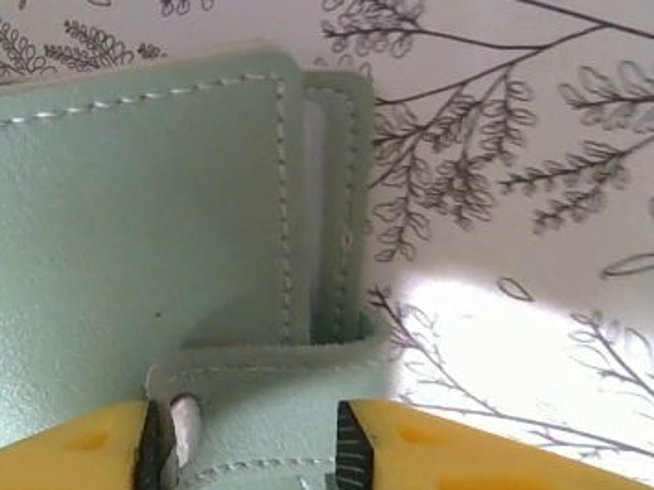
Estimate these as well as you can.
* **wrist image vertical delta from the tool axis to the metal snap at pixel <183, 424>:** 3 millimetres up
* **gripper-frame vertical shift to the strap at pixel <269, 384>:** 6 millimetres up
* **the metal snap at pixel <183, 424> distance from viewpoint:** 91 millimetres
* **lateral move to align with the metal snap at pixel <183, 424>:** 9 millimetres left
